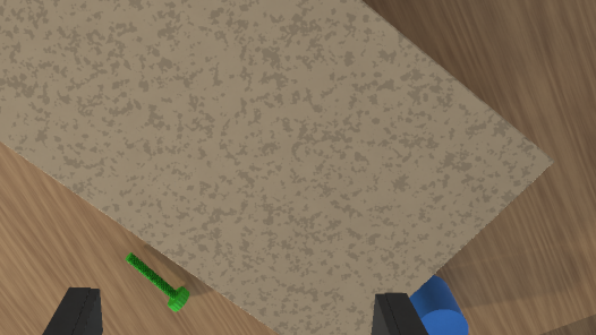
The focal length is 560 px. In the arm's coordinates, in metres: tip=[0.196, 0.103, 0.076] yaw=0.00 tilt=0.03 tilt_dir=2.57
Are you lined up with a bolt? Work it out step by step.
Bolt: at (175, 294)
Spot straight below the gripper: (244, 142)
Offset right in the image ≈ -0.042 m
Offset up in the image ≈ -0.123 m
Image right, in the arm's axes = (cos(yaw), sin(yaw)) = (cos(0.00), sin(0.00)) = (1.000, 0.000)
Image up, in the arm's axes = (-sin(yaw), cos(yaw)) = (0.000, 1.000)
Move = offset right × image right + offset up × image up = -0.042 × (1.000, 0.000) + (-0.123) × (0.000, 1.000) = (-0.042, -0.123) m
New position = tip + move = (0.196, 0.103) + (-0.042, -0.123) = (0.154, -0.020) m
Length of the move = √((-0.042)² + (-0.123)²) = 0.130 m
Lined up (within 0.02 m)? 0.130 ≥ 0.02, so no
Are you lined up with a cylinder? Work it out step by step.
Cylinder: at (440, 315)
Spot straight below the gripper: (244, 142)
Offset right in the image ≈ 0.110 m
Offset up in the image ≈ -0.114 m
Image right, in the arm's axes = (cos(yaw), sin(yaw)) = (cos(0.00), sin(0.00)) = (1.000, 0.000)
Image up, in the arm's axes = (-sin(yaw), cos(yaw)) = (0.000, 1.000)
Move = offset right × image right + offset up × image up = 0.110 × (1.000, 0.000) + (-0.114) × (0.000, 1.000) = (0.110, -0.114) m
New position = tip + move = (0.196, 0.103) + (0.110, -0.114) = (0.306, -0.011) m
Length of the move = √(0.110² + (-0.114)²) = 0.158 m
Lined up (within 0.02 m)? 0.158 ≥ 0.02, so no
